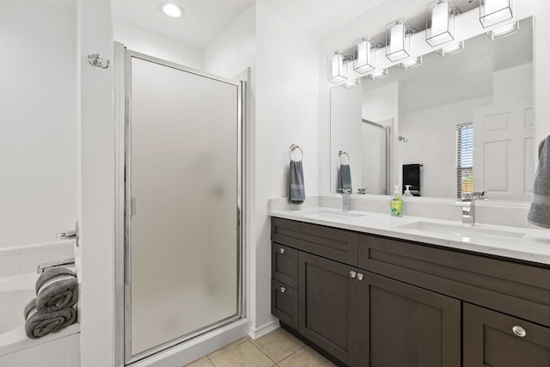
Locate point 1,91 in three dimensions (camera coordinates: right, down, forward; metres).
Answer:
(-1.89, -0.64, 1.74)

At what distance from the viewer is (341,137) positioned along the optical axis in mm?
2270

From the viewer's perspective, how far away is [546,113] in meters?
1.28

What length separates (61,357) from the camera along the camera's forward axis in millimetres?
1212

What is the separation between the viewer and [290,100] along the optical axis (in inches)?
85.3

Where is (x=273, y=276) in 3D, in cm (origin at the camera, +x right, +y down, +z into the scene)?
(-1, 73, 198)

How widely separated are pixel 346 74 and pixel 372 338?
77.1 inches

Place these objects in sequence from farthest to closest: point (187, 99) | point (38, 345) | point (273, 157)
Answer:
point (273, 157) → point (187, 99) → point (38, 345)

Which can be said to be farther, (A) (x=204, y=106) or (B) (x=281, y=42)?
(B) (x=281, y=42)

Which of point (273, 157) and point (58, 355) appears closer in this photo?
point (58, 355)

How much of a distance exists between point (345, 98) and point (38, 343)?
250cm

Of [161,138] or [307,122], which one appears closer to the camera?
[161,138]

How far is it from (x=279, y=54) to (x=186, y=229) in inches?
61.3

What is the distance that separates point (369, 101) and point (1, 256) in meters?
2.91

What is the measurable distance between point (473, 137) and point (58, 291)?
96.2 inches

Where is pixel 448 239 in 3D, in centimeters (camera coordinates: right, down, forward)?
(74, 24, 107)

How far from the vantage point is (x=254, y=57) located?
192 centimetres

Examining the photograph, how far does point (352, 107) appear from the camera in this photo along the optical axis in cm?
218

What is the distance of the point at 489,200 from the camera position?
4.82 ft

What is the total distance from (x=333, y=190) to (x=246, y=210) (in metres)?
0.84

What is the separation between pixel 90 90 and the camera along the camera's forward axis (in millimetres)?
1227

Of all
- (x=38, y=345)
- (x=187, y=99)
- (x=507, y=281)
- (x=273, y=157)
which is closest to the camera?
(x=507, y=281)

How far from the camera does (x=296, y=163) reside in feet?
6.91
